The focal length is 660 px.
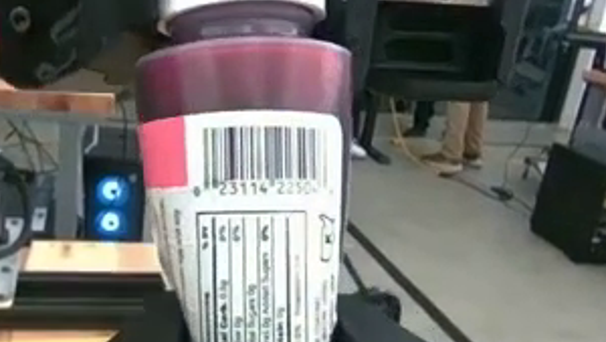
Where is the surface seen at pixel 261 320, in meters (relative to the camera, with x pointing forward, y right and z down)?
(0.090, -0.006, 0.021)

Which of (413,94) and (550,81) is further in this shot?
(550,81)

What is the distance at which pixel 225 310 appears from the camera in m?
0.090

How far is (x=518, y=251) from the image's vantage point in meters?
3.340

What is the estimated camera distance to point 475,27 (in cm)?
19.7

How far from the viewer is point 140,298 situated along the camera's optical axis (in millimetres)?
570

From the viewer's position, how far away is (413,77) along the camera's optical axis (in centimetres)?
19.1

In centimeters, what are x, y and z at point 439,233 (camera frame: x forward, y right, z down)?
(344.6, 67.4, 32.3)

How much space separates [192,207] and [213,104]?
15 millimetres

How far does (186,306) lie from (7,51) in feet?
0.288

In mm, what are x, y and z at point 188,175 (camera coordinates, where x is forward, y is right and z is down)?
(92, -16, 1)

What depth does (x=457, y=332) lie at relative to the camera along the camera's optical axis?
7.939ft

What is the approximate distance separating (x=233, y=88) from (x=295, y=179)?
1.5 cm

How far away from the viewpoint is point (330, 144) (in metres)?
0.096

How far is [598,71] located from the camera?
3665 mm

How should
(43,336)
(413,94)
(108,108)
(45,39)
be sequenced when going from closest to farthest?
(45,39) → (413,94) → (43,336) → (108,108)

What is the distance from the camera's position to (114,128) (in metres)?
2.376

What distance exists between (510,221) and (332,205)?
12.602 feet

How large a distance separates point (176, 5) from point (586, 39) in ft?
13.792

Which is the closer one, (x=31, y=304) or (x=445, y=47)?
(x=445, y=47)

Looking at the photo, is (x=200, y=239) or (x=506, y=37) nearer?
(x=200, y=239)

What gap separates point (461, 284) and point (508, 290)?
190mm

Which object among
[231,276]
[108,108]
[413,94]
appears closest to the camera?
[231,276]
